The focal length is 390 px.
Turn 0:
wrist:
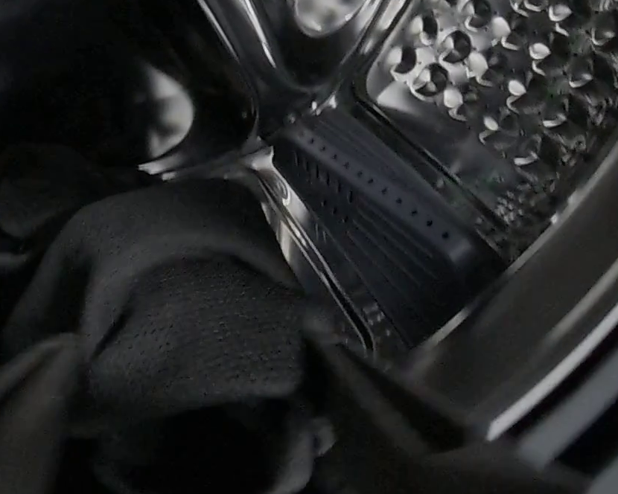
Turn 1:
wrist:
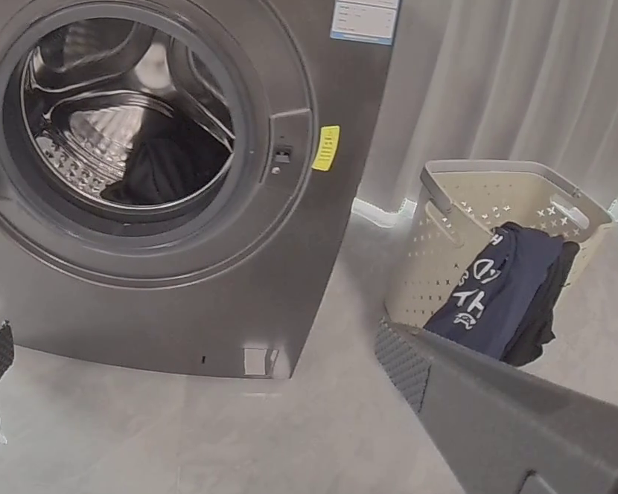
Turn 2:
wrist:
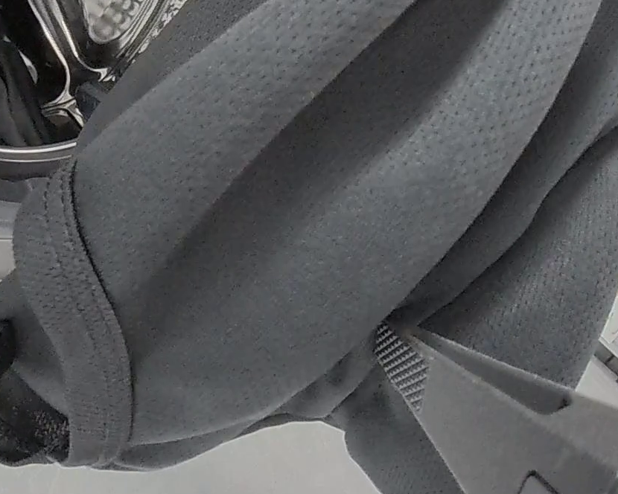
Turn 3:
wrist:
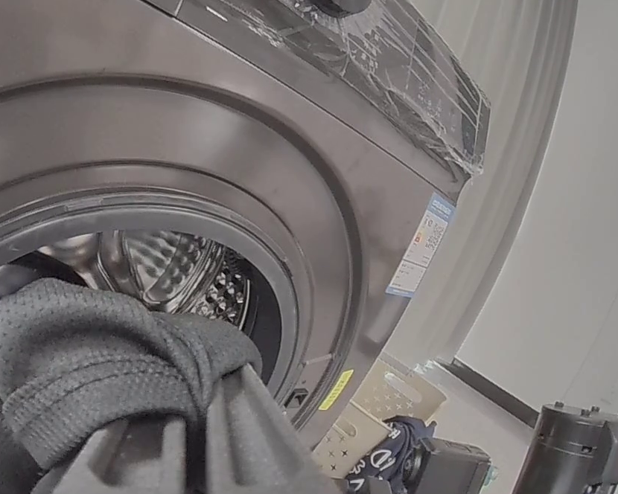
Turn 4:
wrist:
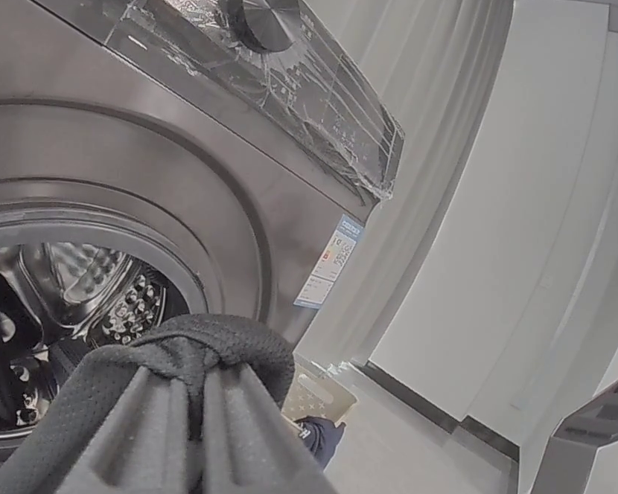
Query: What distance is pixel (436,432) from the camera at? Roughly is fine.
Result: 2.22 m
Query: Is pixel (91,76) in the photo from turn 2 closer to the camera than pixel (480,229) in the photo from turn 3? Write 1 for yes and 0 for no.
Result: 1
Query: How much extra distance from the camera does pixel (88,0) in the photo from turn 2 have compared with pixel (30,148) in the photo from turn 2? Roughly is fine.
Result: 0.11 m
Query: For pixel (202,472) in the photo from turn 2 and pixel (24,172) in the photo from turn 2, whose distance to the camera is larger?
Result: pixel (202,472) in the photo from turn 2
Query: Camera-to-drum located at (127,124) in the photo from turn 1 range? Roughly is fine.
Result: 0.64 m
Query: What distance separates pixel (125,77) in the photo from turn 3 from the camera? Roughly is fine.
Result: 0.16 m
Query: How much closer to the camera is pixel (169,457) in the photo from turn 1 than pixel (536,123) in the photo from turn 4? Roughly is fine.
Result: 1.81 m
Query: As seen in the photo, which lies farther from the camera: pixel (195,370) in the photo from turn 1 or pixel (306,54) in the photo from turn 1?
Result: pixel (195,370) in the photo from turn 1
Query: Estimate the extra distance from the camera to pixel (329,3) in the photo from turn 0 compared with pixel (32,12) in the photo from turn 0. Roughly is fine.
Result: 0.10 m
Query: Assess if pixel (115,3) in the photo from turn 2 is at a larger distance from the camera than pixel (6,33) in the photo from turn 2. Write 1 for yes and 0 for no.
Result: 1
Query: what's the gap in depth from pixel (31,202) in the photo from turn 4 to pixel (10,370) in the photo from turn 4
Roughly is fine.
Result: 0.23 m
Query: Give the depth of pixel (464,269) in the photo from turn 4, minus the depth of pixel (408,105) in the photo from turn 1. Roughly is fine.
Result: 1.42 m
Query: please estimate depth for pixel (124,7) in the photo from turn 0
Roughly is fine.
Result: 0.15 m
